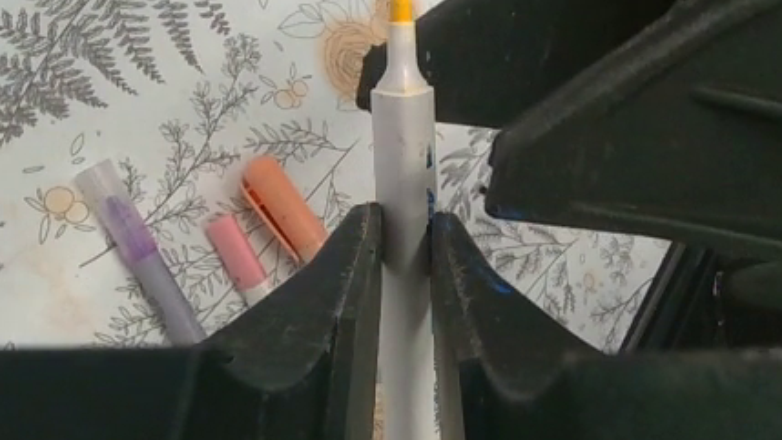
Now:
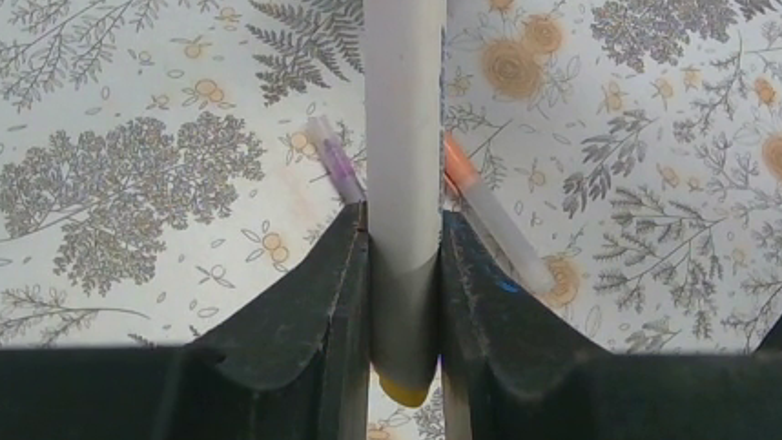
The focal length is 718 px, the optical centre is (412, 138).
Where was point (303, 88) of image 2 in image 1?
[63, 110]
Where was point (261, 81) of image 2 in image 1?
out of view
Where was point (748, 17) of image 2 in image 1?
out of view
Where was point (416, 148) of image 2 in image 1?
moved
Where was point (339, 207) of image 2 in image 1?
[129, 300]
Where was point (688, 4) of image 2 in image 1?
out of view
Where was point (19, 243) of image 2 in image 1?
out of view
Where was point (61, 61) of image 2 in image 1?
out of view
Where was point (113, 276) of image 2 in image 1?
out of view
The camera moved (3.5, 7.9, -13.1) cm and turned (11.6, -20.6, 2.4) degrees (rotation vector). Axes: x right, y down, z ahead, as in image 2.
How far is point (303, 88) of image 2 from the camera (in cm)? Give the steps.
Same point in image 1: (63, 110)
Lens distortion: small
Without the rotation = (63, 110) rotated by (-11.6, 20.6, -2.4) degrees = (345, 262)
Shift in y = 262 − 88 = 174 px
Pixels from centre = 262 − 138 = 124 px
Depth = (focal length × move down − pixels from centre × move ahead) / shift = (718 × 7.9 − 124 × (-13.1)) / 174 = (5672.2 − (-1624.4)) / 174 = 7296.6 / 174 = 41.9 cm
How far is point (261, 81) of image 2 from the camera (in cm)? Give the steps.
Same point in image 1: out of view, so can't triangulate
Depth by eye ≈ 41.4 cm
